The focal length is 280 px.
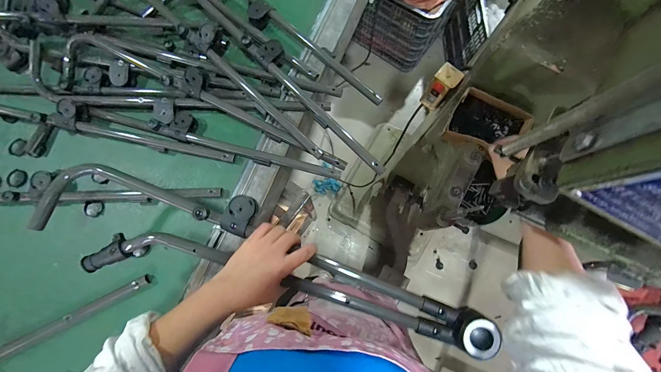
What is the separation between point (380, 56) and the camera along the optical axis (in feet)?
5.180

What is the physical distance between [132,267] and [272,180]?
1.031 ft

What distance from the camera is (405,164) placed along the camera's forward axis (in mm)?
1206

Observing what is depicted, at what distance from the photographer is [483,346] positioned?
368 millimetres

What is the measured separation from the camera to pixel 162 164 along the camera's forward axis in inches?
23.20

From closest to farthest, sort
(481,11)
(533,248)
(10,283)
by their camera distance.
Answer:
(533,248)
(10,283)
(481,11)

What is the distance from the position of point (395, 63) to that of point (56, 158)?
1.500m

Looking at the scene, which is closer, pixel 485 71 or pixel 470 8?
pixel 485 71

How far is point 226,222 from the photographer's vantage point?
0.415 meters

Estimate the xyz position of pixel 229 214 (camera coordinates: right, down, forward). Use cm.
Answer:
(-15.1, 4.2, 41.7)

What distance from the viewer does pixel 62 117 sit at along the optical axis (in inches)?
22.45

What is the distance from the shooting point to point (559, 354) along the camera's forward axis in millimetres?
292

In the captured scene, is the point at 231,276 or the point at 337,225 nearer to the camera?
the point at 231,276

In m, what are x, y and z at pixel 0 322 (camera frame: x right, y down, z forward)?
(-0.603, 0.250, 0.514)

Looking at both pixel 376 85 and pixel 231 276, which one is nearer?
pixel 231 276

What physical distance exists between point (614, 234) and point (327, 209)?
1219mm

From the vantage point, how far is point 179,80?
566 mm

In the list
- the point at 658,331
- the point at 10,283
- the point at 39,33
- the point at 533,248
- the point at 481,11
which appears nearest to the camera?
the point at 533,248

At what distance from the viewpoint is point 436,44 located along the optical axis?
170.4 centimetres

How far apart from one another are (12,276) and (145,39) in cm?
56.3

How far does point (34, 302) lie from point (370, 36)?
1.627 meters

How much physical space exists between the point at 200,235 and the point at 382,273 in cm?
84.2

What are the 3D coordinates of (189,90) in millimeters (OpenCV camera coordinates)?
(-280, -189, 558)
